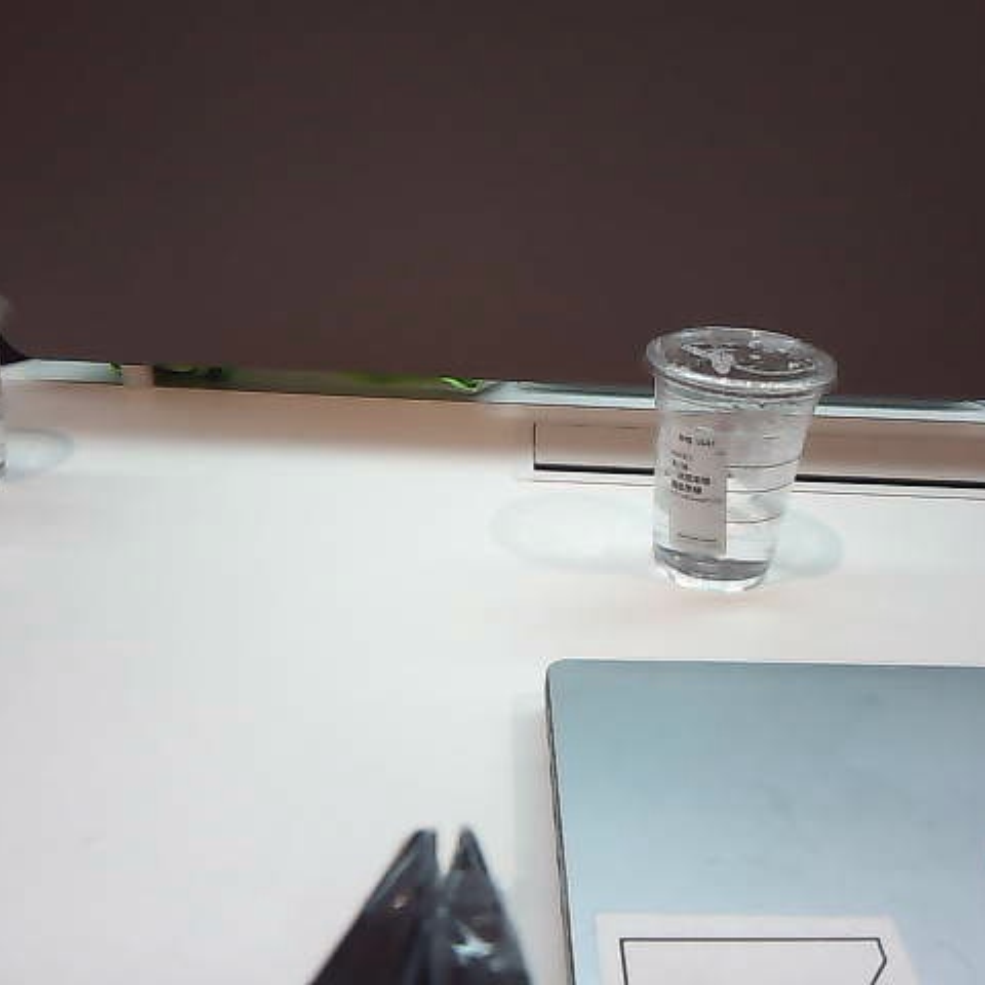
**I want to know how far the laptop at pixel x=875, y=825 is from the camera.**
I'd estimate 12.3 in.

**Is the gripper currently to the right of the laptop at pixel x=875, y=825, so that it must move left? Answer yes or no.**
no

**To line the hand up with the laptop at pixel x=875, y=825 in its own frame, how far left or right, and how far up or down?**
Move 4.8 in to the right and 6.7 in down.

